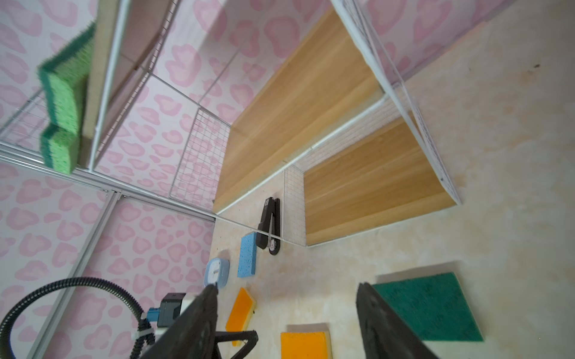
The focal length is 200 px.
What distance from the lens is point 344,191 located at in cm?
43.9

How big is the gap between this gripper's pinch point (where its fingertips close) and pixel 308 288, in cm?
38.7

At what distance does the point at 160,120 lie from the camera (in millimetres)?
564

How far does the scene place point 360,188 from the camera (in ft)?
1.35

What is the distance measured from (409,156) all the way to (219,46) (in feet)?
1.40

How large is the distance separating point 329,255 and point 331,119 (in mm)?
322

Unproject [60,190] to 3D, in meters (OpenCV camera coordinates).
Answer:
(-0.769, 0.029, 0.683)

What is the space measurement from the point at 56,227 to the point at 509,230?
3.594 ft

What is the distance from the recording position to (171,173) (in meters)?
0.75

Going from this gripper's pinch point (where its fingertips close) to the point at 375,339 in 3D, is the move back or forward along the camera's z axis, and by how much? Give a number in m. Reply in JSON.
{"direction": "back", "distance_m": 0.018}

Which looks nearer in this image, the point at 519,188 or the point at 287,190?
the point at 519,188

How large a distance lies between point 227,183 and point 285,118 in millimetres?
143

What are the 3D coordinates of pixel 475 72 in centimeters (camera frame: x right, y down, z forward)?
(32.2, -17.3, 34.1)

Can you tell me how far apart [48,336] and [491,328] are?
3.121 feet

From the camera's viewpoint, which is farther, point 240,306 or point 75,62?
point 240,306

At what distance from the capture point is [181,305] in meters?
0.26

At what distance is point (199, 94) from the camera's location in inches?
19.94

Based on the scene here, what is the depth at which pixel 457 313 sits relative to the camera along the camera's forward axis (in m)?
0.24

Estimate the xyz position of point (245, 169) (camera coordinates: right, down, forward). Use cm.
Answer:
(-5.8, -1.5, 28.8)

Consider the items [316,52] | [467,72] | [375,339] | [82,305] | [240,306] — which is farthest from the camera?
[82,305]

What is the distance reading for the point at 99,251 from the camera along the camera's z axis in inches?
27.33

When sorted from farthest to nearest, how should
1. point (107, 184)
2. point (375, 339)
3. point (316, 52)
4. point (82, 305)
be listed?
point (107, 184), point (82, 305), point (316, 52), point (375, 339)

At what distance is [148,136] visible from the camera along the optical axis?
61.1 cm

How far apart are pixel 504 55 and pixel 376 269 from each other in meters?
0.38

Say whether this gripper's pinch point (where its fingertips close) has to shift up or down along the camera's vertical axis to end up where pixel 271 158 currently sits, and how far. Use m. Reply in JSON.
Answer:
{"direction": "up", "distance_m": 0.075}

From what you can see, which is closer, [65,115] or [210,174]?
[65,115]

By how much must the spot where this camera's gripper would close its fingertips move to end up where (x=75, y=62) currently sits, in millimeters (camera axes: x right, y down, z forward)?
(-157, -134, 57)
